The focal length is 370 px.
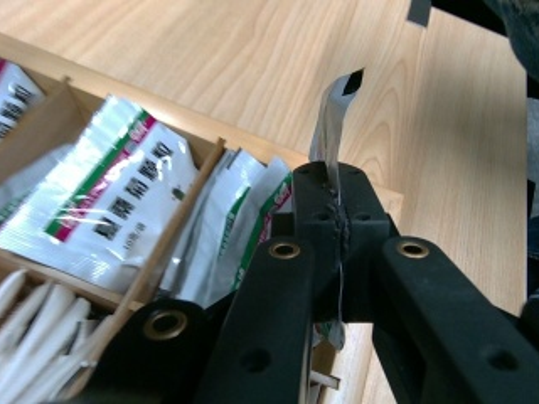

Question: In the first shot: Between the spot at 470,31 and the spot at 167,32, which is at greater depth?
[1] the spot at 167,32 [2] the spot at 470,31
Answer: [2] the spot at 470,31

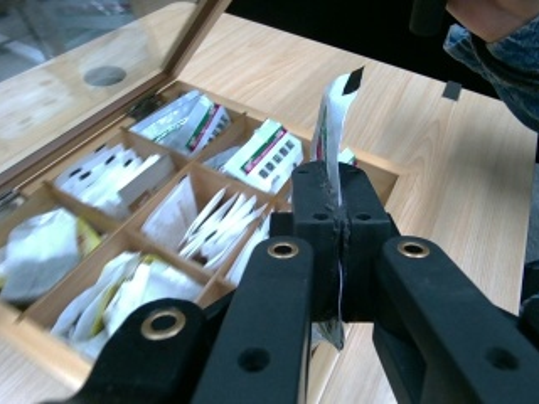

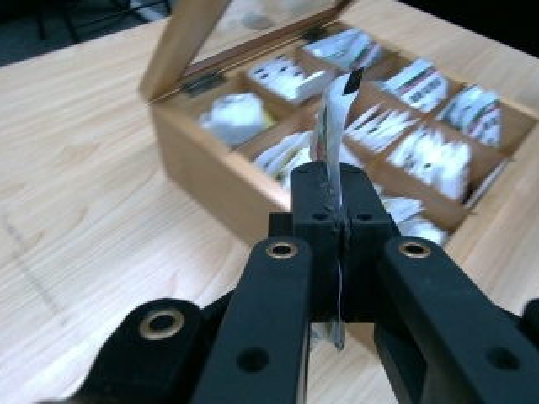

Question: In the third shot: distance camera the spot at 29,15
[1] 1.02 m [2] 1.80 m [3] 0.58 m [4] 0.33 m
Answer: [2] 1.80 m

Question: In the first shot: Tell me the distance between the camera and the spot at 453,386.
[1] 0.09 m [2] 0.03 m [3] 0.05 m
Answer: [3] 0.05 m

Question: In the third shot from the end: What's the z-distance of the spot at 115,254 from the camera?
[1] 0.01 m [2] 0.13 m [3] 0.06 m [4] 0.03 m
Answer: [2] 0.13 m

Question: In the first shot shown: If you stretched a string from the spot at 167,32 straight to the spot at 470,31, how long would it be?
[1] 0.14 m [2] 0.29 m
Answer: [2] 0.29 m

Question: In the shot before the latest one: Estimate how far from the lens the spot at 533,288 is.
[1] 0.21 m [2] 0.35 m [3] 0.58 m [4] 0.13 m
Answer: [2] 0.35 m

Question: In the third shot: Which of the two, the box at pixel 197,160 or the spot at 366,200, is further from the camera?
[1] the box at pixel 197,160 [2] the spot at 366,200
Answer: [1] the box at pixel 197,160

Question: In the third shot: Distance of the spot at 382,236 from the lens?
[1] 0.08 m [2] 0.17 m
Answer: [1] 0.08 m

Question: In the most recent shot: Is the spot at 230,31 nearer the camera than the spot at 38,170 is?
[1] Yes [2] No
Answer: [1] Yes

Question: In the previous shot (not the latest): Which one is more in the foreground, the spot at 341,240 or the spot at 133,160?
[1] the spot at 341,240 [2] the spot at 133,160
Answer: [1] the spot at 341,240

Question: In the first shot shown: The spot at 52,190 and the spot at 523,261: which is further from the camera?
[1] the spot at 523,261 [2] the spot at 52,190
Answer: [1] the spot at 523,261

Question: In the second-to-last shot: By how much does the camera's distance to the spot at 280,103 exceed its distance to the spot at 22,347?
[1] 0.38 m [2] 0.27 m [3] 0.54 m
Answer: [2] 0.27 m

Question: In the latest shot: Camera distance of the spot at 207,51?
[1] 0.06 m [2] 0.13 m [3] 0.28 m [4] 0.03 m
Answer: [3] 0.28 m

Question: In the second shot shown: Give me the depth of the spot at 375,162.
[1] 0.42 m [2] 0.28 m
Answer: [2] 0.28 m

